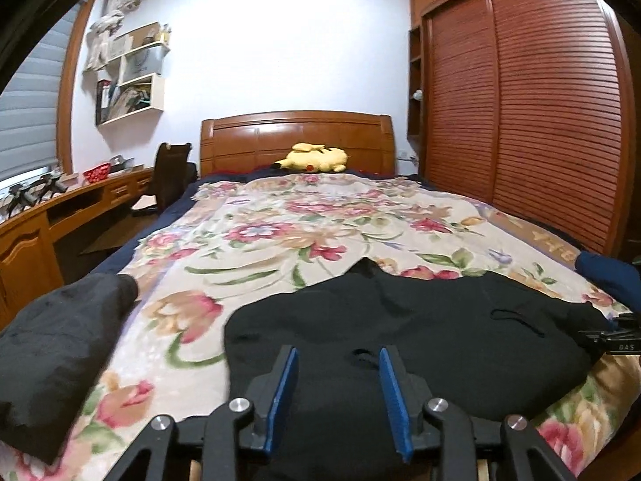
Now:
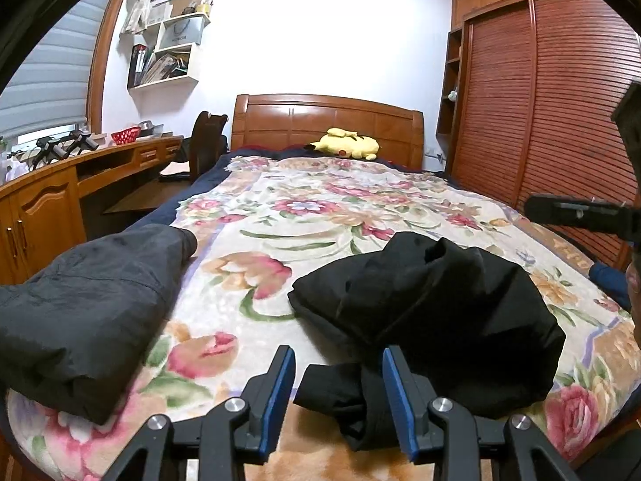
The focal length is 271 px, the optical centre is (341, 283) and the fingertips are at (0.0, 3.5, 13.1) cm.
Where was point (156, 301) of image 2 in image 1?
[89, 354]
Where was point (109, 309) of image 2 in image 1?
[46, 365]
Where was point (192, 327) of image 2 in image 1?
[122, 377]
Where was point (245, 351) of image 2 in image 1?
[158, 402]
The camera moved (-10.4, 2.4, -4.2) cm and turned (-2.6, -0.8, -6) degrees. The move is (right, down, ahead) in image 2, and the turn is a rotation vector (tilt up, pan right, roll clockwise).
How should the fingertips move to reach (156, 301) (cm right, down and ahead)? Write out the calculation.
Same point in image 1: (89, 354)
Lens distortion: too large to triangulate
Estimated depth ≈ 27.0 cm
Right of the camera ≈ -22.2 cm
Down from the camera ≈ 2.2 cm
From the fingertips = (right, down, depth) − fingertips = (-22.2, 2.2, 27.0) − (0.0, 3.5, 13.1) = (-22.2, -1.3, 13.9) cm
Would closing now pinch that exact spot? no
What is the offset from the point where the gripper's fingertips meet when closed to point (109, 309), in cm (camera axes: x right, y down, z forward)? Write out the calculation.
Same point in image 1: (46, 365)
Lens distortion: too large to triangulate
Estimated depth ≈ 20.3 cm
Right of the camera ≈ -24.0 cm
Down from the camera ≈ 2.7 cm
From the fingertips = (right, down, depth) − fingertips = (-24.0, 2.7, 20.3) − (0.0, 3.5, 13.1) = (-24.0, -0.8, 7.2) cm
Would closing now pinch that exact spot? no
